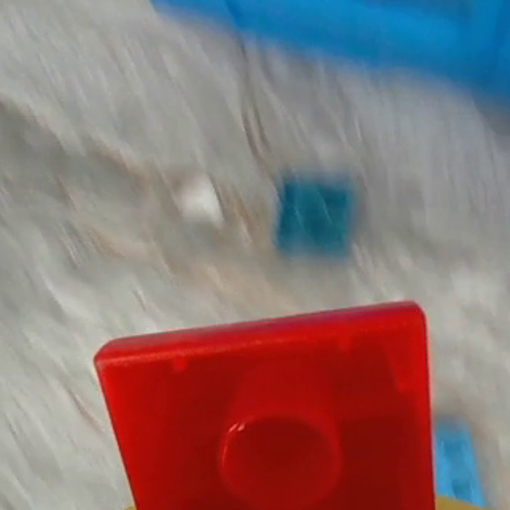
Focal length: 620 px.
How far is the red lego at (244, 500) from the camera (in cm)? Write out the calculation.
Actual size ≈ 2.9 cm
Edges: (137, 507), (433, 489)
Size in the image = √((433 - 137)² + (507 - 489)²) = 297 px
Distance = focal length × actual size / size in the image = 620 × 2.9 / 297 = 6.1 cm
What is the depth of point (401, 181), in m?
0.285
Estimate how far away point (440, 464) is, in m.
0.245
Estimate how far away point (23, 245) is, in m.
0.302
